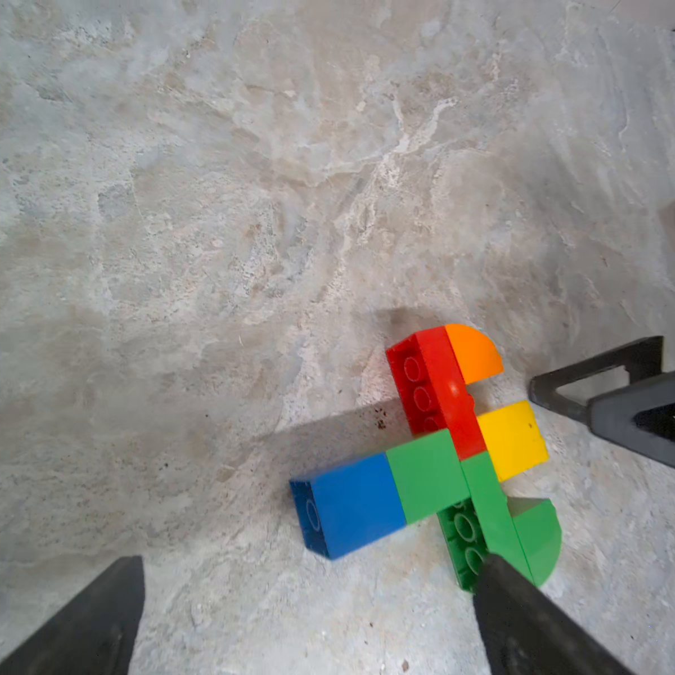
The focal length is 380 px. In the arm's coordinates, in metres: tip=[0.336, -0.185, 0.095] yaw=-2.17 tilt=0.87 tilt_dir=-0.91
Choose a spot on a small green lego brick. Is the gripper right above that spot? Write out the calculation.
Small green lego brick: pixel (428, 474)
Where the gripper would land: (248, 538)
Error right in the picture ≈ 0.077 m
Error up in the picture ≈ 0.024 m
Picture right, in the arm's axes = (cos(yaw), sin(yaw)) = (cos(-2.17), sin(-2.17)) = (-0.564, -0.826)
Picture up, in the arm's axes = (-sin(yaw), cos(yaw)) = (0.826, -0.564)
Move = error right · picture right + error up · picture up = 0.077 · (-0.564, -0.826) + 0.024 · (0.826, -0.564) = (-0.024, -0.077) m
Goal = tip + move = (0.336, -0.185) + (-0.024, -0.077) = (0.312, -0.262) m
Length of the move = √((-0.024)² + (-0.077)²) = 0.081 m
Lined up (within 0.02 m)? 0.081 ≥ 0.02, so no
